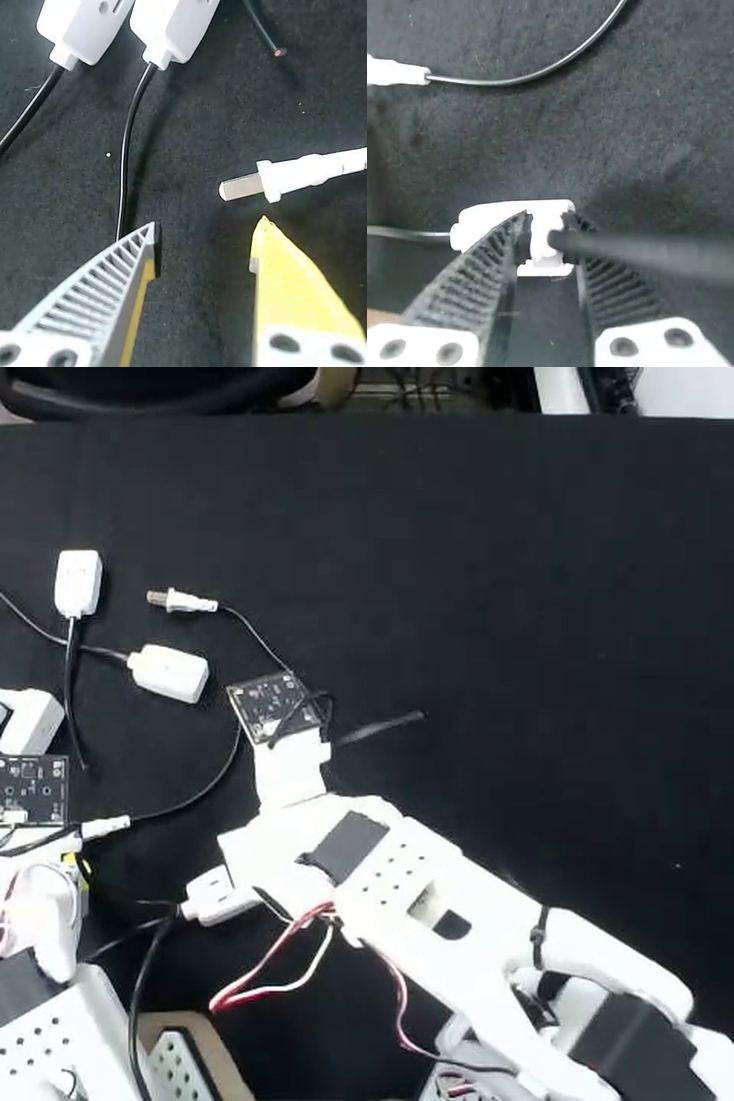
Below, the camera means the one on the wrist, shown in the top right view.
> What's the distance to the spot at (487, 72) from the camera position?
6 inches
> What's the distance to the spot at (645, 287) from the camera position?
4 inches
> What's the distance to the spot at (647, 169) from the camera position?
6 inches
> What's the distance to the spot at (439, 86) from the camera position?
6 inches
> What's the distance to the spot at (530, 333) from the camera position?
7 inches
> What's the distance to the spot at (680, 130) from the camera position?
5 inches
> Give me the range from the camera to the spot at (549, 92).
6 inches
